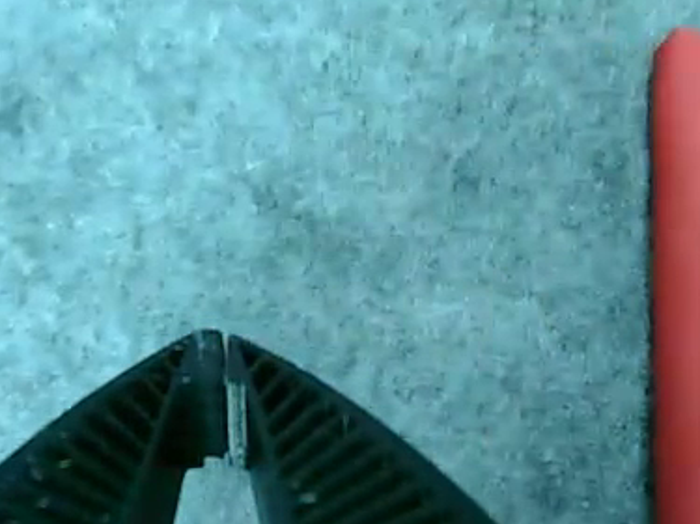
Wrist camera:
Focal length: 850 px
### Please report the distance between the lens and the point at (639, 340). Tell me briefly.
It's 0.159 m away.

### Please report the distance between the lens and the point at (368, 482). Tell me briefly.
It's 0.098 m away.

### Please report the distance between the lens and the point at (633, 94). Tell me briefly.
It's 0.157 m away.

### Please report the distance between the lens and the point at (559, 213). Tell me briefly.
It's 0.154 m away.

